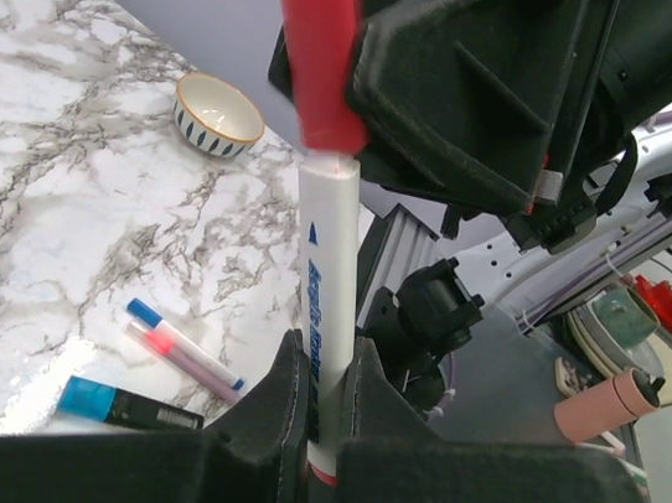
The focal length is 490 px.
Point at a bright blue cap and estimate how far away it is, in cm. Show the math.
Position in the image: (87, 398)
Endpoints: (64, 392), (110, 406)
Apparent span = √((110 − 64)² + (406 − 392)²) = 48 px
Physical span ≈ 3.3 cm
Depth = focal length × physical span ÷ apparent span = 490 × 3.3 ÷ 48 = 33.7 cm
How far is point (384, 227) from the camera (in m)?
0.77
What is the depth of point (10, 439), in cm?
3.5
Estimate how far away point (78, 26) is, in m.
0.59
